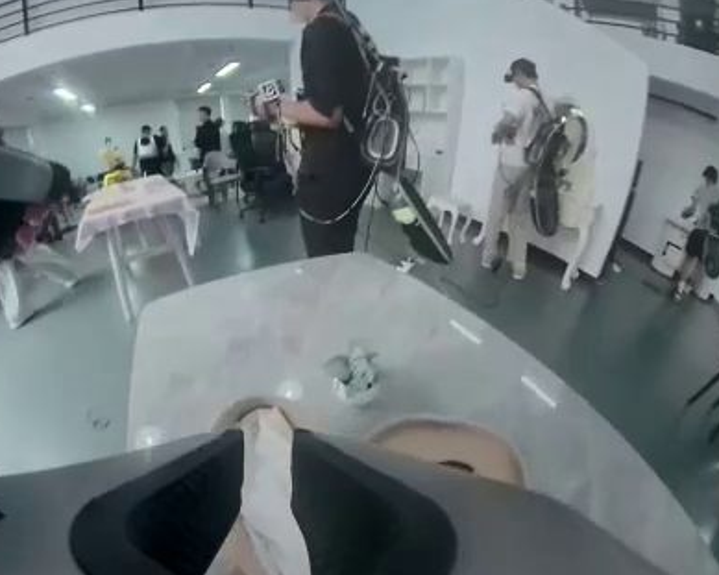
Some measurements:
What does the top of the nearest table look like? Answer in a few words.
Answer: Pale, glossy and marble-like
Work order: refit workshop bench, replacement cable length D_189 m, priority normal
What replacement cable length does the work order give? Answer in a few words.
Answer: D_189 m
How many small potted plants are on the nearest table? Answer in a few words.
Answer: One
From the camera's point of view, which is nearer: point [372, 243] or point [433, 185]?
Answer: Weighing point [372, 243] against point [433, 185] for camera distance, the nearer is point [372, 243].
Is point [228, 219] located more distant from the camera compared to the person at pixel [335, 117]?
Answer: Yes
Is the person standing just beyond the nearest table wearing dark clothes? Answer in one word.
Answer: Yes
